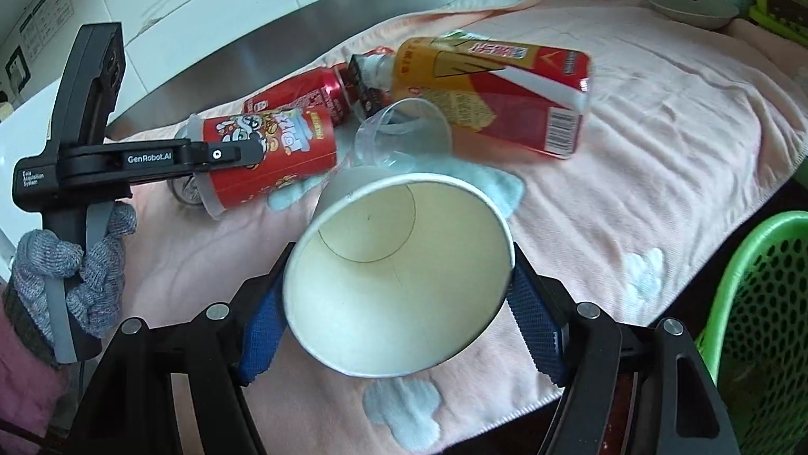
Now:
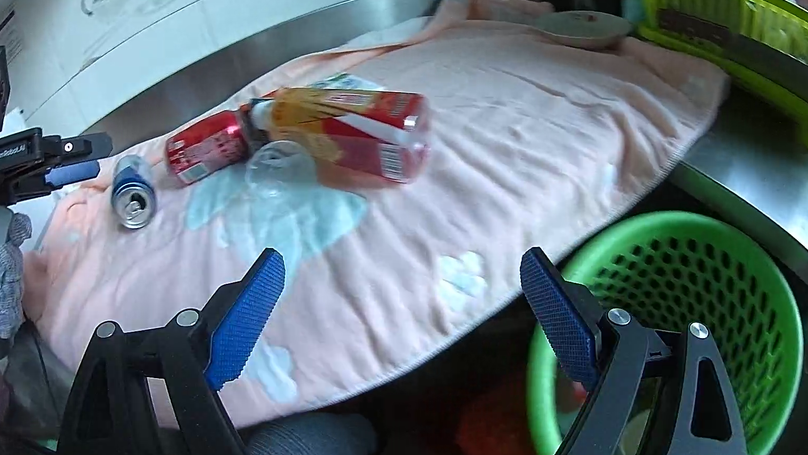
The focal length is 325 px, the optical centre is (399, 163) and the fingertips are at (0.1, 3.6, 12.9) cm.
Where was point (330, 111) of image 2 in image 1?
[481, 64]
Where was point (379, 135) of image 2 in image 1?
[551, 96]
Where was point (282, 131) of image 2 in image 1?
[411, 88]
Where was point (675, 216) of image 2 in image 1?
[802, 216]
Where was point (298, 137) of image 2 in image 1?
[434, 95]
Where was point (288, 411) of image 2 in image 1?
out of view
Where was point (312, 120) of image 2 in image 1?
[457, 74]
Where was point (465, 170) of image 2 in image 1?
[630, 148]
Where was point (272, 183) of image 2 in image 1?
[387, 153]
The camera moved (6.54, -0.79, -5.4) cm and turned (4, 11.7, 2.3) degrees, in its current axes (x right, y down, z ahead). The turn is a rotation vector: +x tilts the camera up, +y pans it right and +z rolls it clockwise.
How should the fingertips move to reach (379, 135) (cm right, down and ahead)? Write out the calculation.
Same point in image 1: (551, 96)
Lens distortion: too large to triangulate
Depth ≈ 24.3 cm
Right of the camera = (x - centre x) × depth / focal length = (379 - 399) × 24.3 / 325 = -1.5 cm
Down from the camera = (y - centre y) × depth / focal length = (135 - 163) × 24.3 / 325 = -2.1 cm
From the fingertips = (right, down, depth) - fingertips = (-1.5, -2.1, 24.3) - (0.1, 3.6, 12.9) = (-1.6, -5.7, 11.4) cm
Between the fingers? no
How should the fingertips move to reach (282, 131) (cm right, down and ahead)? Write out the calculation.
Same point in image 1: (411, 88)
Lens distortion: too large to triangulate
Depth ≈ 28.2 cm
Right of the camera ≈ -10.7 cm
Down from the camera ≈ -2.9 cm
From the fingertips = (right, down, depth) - fingertips = (-10.7, -2.9, 28.2) - (0.1, 3.6, 12.9) = (-10.8, -6.5, 15.3) cm
Between the fingers? no
